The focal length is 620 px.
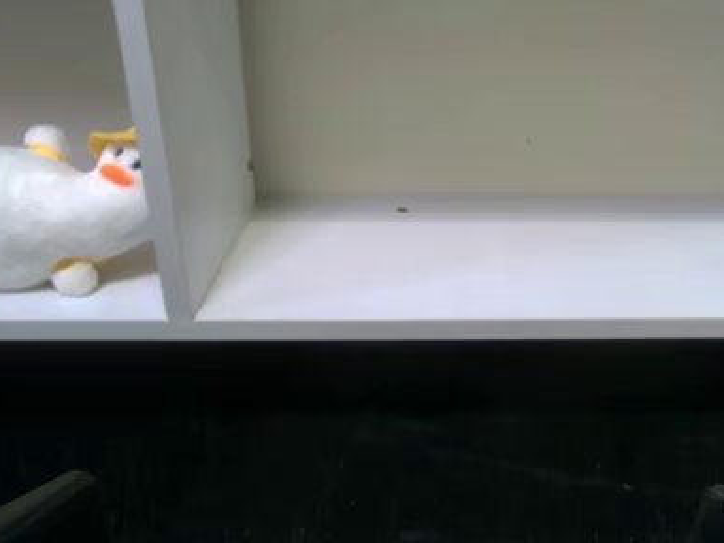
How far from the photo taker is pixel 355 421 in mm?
381

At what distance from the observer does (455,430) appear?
36.8 cm

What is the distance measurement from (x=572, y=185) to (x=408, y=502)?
0.290m

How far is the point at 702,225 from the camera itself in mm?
425

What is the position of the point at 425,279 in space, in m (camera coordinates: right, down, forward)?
(0.037, 0.005, 0.355)

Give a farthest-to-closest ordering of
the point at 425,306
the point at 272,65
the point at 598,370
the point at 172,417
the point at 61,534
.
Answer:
1. the point at 272,65
2. the point at 598,370
3. the point at 172,417
4. the point at 425,306
5. the point at 61,534

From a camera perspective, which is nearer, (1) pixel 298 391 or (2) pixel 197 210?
(2) pixel 197 210

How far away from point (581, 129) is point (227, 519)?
0.365 m

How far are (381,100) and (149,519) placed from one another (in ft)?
1.037

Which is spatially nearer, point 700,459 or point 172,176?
point 172,176

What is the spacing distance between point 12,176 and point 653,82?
1.376ft

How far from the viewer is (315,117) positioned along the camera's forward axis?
1.537ft

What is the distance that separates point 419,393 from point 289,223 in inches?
5.90

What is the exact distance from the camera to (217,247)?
0.370 meters

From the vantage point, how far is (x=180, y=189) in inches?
12.25

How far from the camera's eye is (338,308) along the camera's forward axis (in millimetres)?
326

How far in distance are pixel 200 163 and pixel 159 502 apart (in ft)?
0.597

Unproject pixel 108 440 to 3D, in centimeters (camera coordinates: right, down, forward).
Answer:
(-15.0, 10.1, 37.2)

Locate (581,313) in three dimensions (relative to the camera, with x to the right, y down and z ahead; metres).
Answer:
(0.114, 0.022, 0.313)

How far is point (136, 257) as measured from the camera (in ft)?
1.260

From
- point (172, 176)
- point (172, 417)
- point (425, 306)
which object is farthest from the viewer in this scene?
point (172, 417)

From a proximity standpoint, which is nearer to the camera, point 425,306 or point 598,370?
point 425,306

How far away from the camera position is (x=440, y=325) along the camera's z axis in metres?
0.314
